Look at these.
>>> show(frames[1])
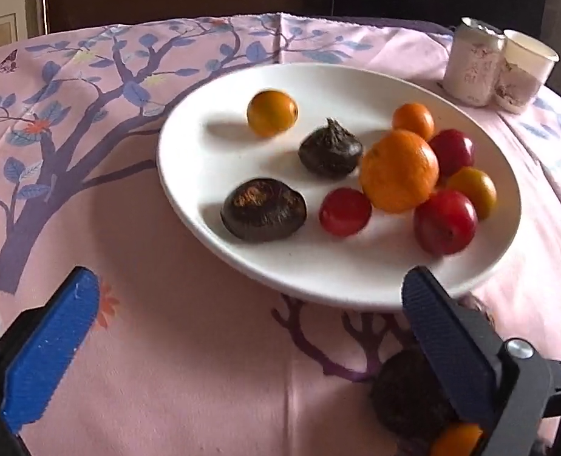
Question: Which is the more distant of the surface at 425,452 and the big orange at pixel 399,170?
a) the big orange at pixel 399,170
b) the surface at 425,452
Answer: a) the big orange at pixel 399,170

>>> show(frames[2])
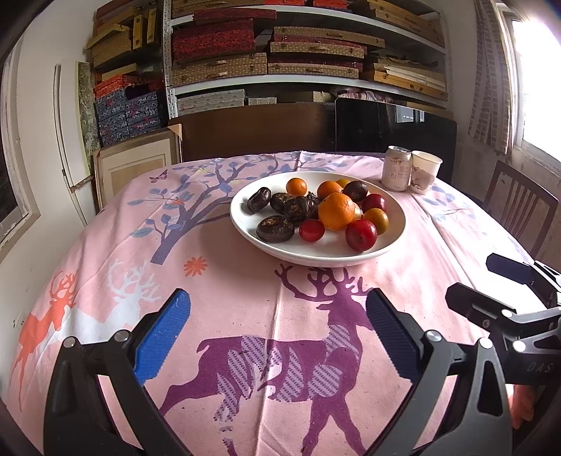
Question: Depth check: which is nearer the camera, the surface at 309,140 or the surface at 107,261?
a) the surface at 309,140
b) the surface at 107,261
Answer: b) the surface at 107,261

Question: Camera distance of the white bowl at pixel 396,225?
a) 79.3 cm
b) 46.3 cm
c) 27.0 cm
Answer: c) 27.0 cm

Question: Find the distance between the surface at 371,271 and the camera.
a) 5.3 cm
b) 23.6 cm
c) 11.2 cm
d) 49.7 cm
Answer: b) 23.6 cm

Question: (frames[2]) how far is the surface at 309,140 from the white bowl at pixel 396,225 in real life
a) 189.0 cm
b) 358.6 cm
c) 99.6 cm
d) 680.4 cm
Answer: c) 99.6 cm

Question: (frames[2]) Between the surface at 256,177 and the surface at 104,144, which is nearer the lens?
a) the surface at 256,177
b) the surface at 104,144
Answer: a) the surface at 256,177

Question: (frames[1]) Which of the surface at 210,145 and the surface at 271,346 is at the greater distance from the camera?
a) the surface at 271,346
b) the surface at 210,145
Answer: b) the surface at 210,145

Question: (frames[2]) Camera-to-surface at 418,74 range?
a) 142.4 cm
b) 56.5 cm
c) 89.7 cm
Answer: c) 89.7 cm

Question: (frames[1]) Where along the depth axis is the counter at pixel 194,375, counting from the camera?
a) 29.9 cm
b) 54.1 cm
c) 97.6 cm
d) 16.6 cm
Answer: d) 16.6 cm

